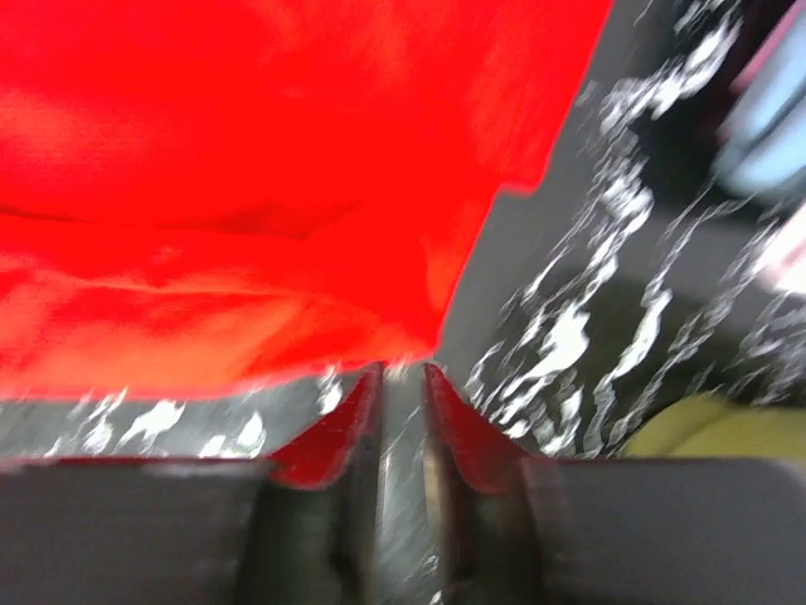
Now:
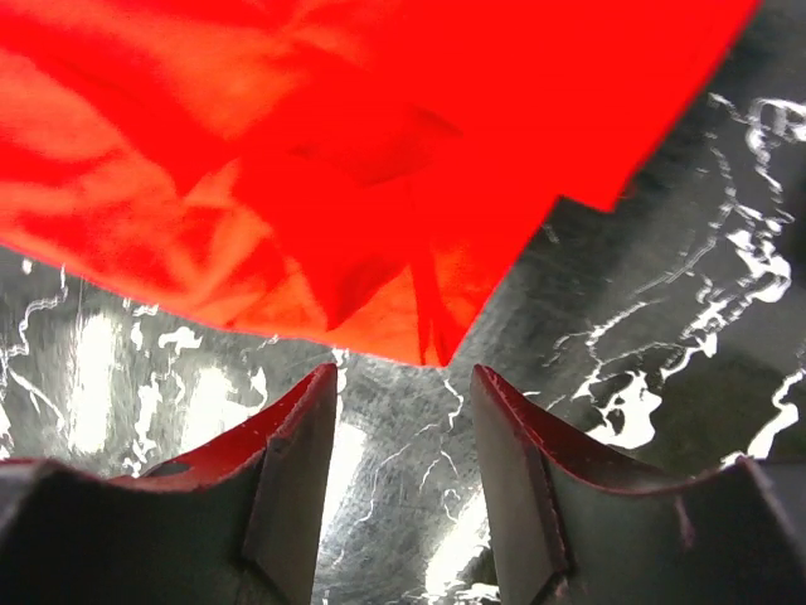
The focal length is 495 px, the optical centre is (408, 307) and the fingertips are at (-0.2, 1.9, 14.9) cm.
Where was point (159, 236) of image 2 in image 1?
[124, 330]
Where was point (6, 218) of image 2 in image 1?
out of view
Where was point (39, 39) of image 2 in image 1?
out of view
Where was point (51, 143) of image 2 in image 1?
out of view
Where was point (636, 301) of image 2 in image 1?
[554, 256]
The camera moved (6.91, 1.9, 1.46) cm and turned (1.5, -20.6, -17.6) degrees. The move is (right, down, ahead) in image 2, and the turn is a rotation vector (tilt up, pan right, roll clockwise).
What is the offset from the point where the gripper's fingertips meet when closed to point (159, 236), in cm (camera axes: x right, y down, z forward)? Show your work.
In image 1: (124, 330)
Lens distortion: small
Corrected for the turn = (124, 330) rotated by (-1.5, 20.6, 17.6) degrees = (329, 288)
Parallax in x = 329 - 159 = 170 px
Pixels from centre = 329 - 408 = -79 px
Depth = (focal length * move right - pixels from centre * move ahead) / parallax = (495 * 6.91 - (-79) * 1.46) / 170 = (3420.45 - (-115.34)) / 170 = 3535.79 / 170 = 20.8 cm
Right of the camera = (x - centre x) * depth / focal length = (159 - 408) * 20.8 / 495 = -10.5 cm
Down from the camera = (y - centre y) * depth / focal length = (236 - 307) * 20.8 / 495 = -3.0 cm
Offset = (right, down, depth) - fingertips = (-10.5, -3.0, 20.8) - (-0.2, 1.9, 14.9) = (-10.3, -4.9, 5.9) cm
Would closing now pinch that exact spot? no
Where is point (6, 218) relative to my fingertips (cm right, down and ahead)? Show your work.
In image 1: out of view, so can't triangulate
Estimated depth ≈ 20.8 cm
Right of the camera ≈ -17.1 cm
Down from the camera ≈ -3.8 cm
Offset = (right, down, depth) - fingertips = (-17.1, -3.8, 20.8) - (-0.2, 1.9, 14.9) = (-16.9, -5.7, 5.9) cm
Would closing now pinch that exact spot? no
